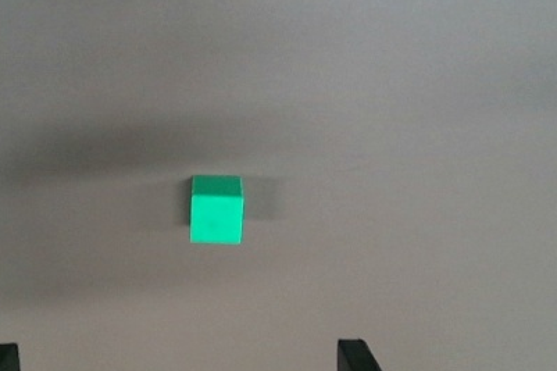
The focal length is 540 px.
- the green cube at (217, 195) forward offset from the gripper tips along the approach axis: 20.5 cm
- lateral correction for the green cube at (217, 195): Right
